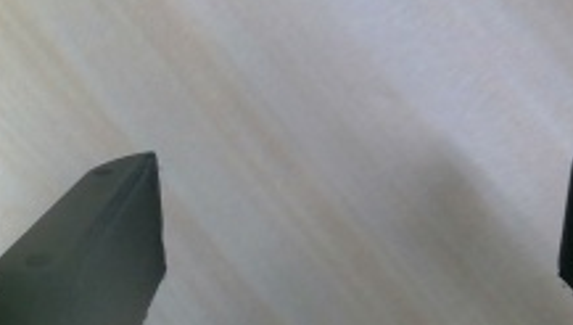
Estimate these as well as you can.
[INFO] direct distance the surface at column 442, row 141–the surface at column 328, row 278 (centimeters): 4
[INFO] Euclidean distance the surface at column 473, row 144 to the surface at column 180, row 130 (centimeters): 7
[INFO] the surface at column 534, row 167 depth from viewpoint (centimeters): 14
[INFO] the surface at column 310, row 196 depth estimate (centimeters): 14
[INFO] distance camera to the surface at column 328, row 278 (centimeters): 14
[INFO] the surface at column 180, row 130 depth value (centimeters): 14
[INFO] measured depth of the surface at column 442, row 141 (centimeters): 14
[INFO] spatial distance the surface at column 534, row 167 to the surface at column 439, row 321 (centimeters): 4
